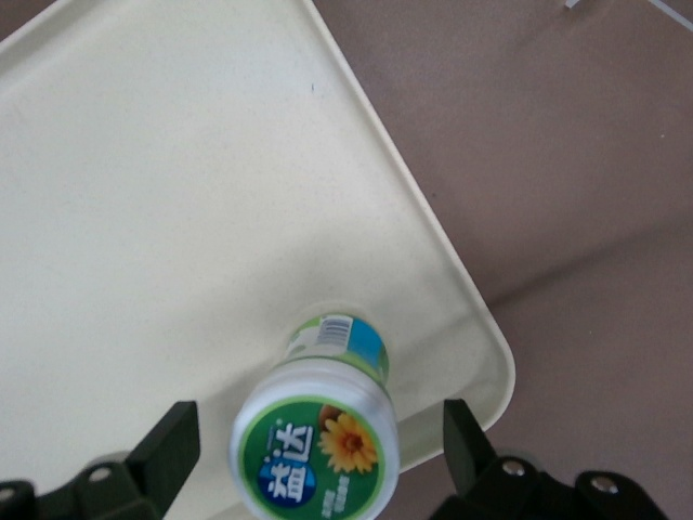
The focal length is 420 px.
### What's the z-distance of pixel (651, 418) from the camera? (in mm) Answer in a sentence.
The camera is separated from pixel (651, 418) by 205 millimetres.

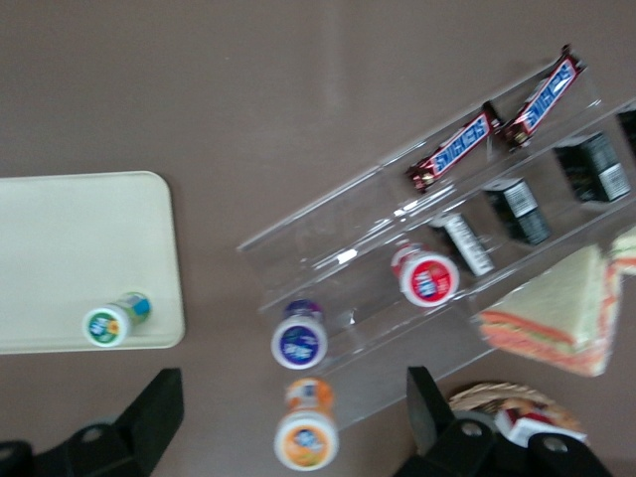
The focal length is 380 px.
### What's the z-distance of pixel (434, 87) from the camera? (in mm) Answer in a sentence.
The camera is separated from pixel (434, 87) by 520 millimetres.

